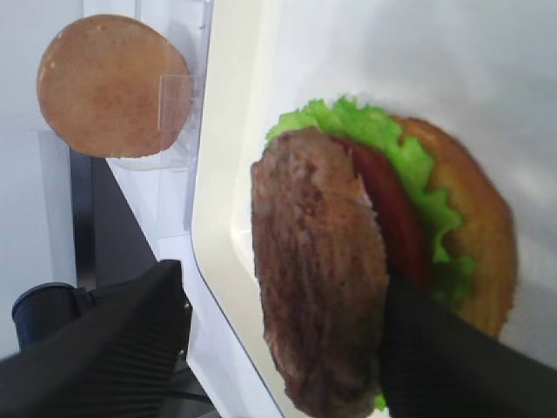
Operator: So is the tomato slice left of the fingers, or right of them?
Robot: right
Operator: Q: Based on the wrist camera image, which vertical direction must the end effector shift to point directly at the tomato slice?
Robot: up
